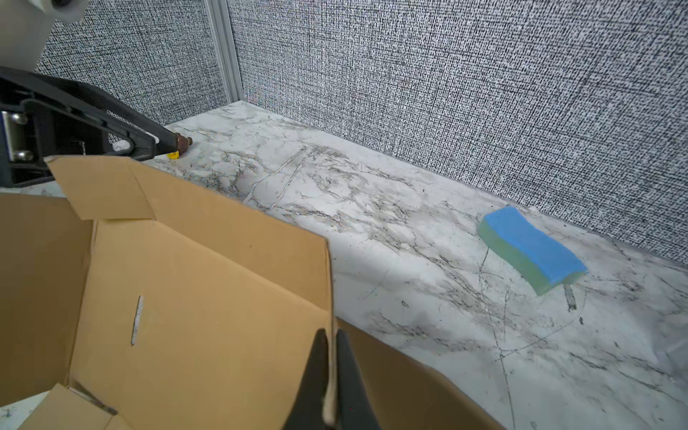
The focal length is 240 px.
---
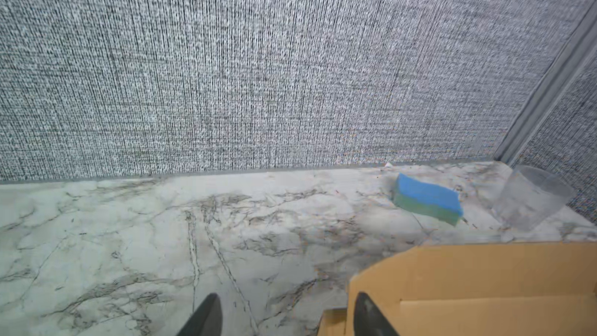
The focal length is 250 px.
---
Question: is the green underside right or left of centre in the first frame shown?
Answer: right

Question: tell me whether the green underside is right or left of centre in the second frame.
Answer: right

